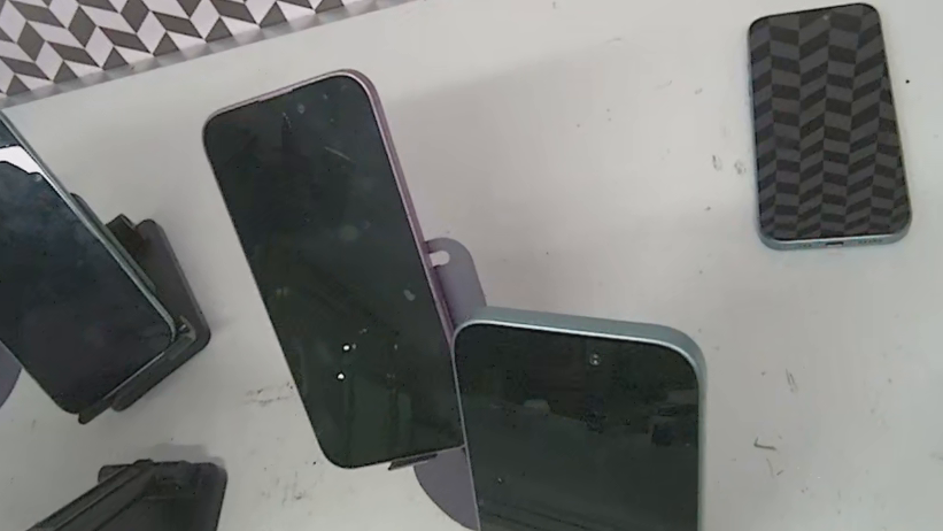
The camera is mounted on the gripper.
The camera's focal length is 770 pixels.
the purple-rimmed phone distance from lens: 291 millimetres
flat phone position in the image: <825, 120>
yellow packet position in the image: No yellow packet in this image
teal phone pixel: <581, 514>
